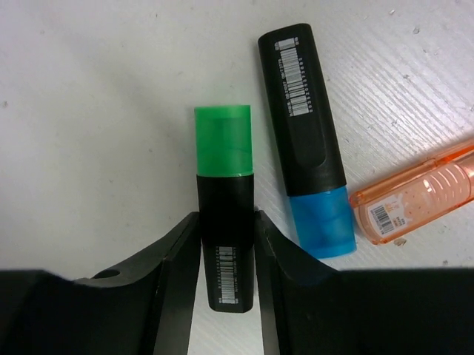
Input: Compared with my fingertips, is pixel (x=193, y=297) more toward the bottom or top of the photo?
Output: Pixel (x=193, y=297) is nearer the bottom of the photo than the fingertips.
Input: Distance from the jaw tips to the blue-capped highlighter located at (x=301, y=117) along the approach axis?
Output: Around 2.1 cm forward.
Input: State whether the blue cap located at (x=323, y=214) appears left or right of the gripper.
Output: Easy: right.
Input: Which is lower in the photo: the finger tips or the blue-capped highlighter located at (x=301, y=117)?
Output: The finger tips are lower in the photo.
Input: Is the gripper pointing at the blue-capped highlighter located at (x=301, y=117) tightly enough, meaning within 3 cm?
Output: nope
